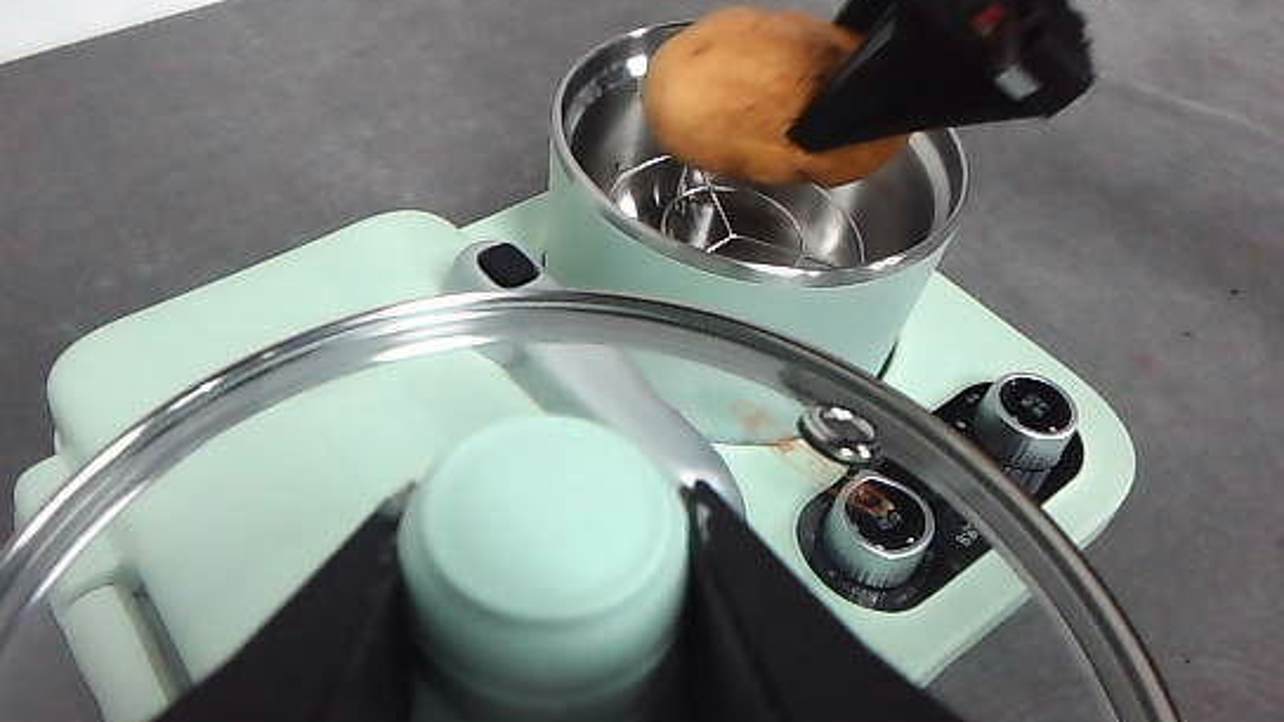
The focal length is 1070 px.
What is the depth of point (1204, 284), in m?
0.577
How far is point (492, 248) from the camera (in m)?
0.370
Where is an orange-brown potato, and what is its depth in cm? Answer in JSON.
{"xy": [730, 83], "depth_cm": 38.5}
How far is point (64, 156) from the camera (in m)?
0.584
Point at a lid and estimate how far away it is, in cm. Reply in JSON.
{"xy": [190, 532], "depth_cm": 33.2}
